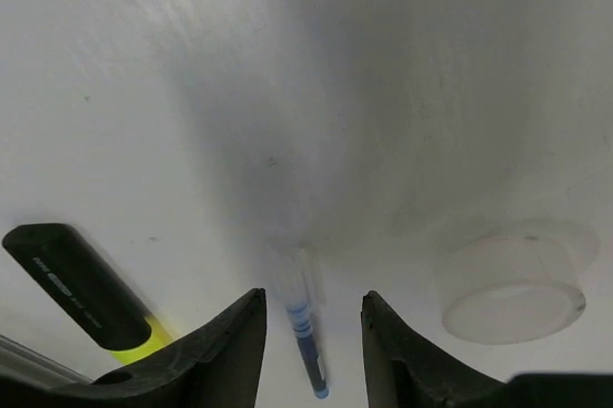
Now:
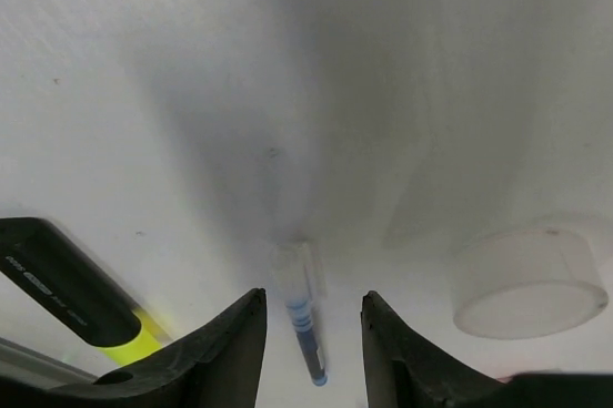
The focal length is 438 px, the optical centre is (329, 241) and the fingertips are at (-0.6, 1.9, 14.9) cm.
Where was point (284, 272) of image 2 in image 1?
[284, 276]
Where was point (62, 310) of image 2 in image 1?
[80, 312]
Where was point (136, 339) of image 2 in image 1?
[145, 344]
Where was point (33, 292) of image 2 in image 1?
[55, 293]
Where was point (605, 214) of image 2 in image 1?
[580, 221]
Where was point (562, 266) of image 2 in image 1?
[540, 271]
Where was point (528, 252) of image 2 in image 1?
[509, 256]
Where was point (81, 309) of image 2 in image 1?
[97, 312]
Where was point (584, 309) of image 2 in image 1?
[563, 313]
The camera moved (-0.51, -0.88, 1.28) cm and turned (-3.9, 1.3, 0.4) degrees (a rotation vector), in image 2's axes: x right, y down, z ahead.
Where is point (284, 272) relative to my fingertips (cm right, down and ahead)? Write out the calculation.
In image 1: (284, 276)
Lens distortion: small
With the camera's turn undone = (284, 276) rotated by (3.9, -1.3, -0.4) degrees = (274, 247)
Parallax in y = 247 - 272 = -25 px
Pixels from centre = 247 - 241 = 6 px
Depth = (focal length * move down - pixels from centre * move ahead) / parallax = (438 * (-0.88) - 6 * 1.28) / (-25) = (-385.44 - 7.68) / (-25) = -393.12 / (-25) = 15.7 cm
Right of the camera = (x - centre x) * depth / focal length = (284 - 329) * 15.7 / 438 = -1.6 cm
Down from the camera = (y - centre y) * depth / focal length = (272 - 241) * 15.7 / 438 = 1.1 cm
From the fingertips = (right, down, depth) - fingertips = (-1.6, 1.1, 15.7) - (-0.6, 1.9, 14.9) = (-1.0, -0.8, 0.8) cm
Would the fingertips close on that exact spot? maybe
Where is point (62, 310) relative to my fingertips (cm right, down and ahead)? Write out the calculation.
In image 1: (80, 312)
Lens distortion: small
With the camera's turn undone = (80, 312) rotated by (3.9, -1.3, -0.4) degrees = (69, 284)
Parallax in y = 284 - 310 = -26 px
Pixels from centre = 284 - 241 = 43 px
Depth = (focal length * move down - pixels from centre * move ahead) / parallax = (438 * (-0.88) - 43 * 1.28) / (-26) = (-385.44 - 55.04) / (-26) = -440.48 / (-26) = 16.9 cm
Right of the camera = (x - centre x) * depth / focal length = (62 - 329) * 16.9 / 438 = -10.3 cm
Down from the camera = (y - centre y) * depth / focal length = (310 - 241) * 16.9 / 438 = 2.7 cm
From the fingertips = (right, down, depth) - fingertips = (-10.3, 2.7, 16.9) - (-0.6, 1.9, 14.9) = (-9.7, 0.8, 2.0) cm
Would the fingertips close on that exact spot? no
